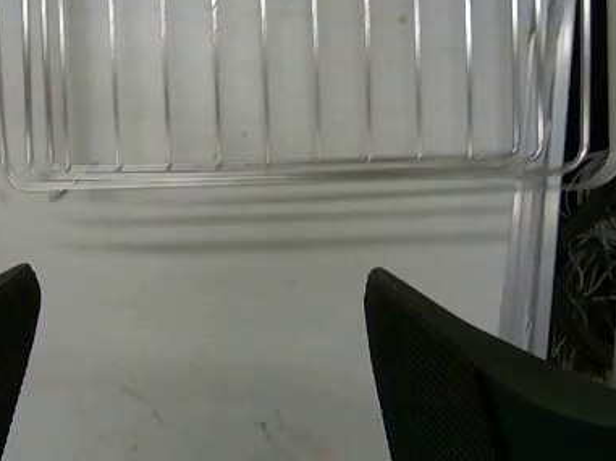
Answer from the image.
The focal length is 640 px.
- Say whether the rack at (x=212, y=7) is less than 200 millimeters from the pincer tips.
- no
